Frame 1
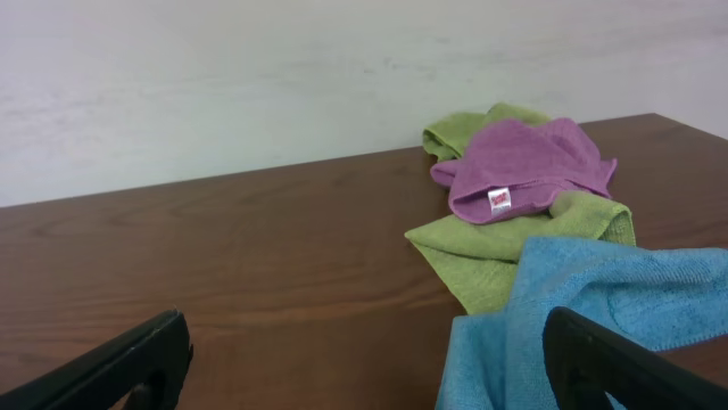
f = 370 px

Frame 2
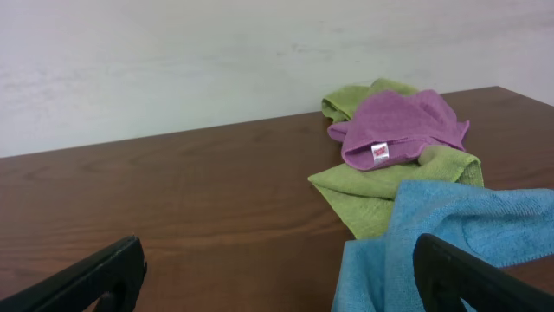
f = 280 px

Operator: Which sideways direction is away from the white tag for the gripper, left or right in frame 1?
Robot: Left
